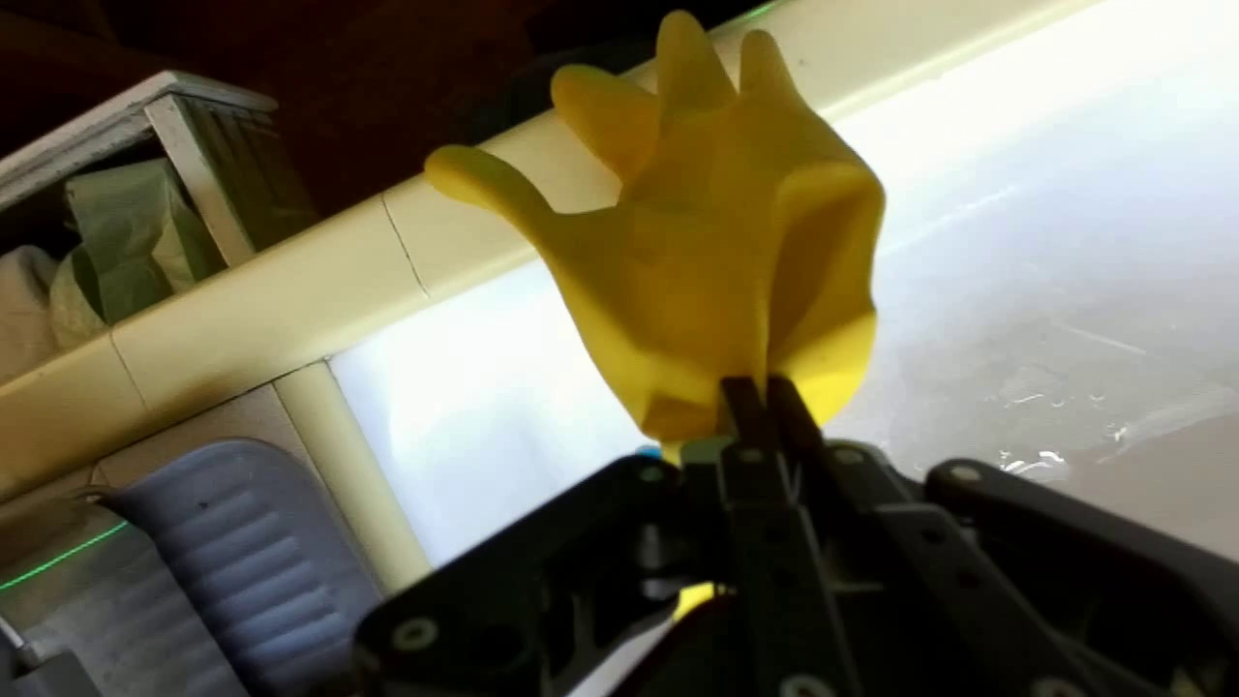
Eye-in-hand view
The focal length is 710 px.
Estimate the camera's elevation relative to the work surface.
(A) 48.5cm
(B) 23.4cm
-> A
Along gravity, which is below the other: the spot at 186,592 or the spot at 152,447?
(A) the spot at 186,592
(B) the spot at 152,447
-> B
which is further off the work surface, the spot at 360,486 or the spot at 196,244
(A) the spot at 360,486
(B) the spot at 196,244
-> A
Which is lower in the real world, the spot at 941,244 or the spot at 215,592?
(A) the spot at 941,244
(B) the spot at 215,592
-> A
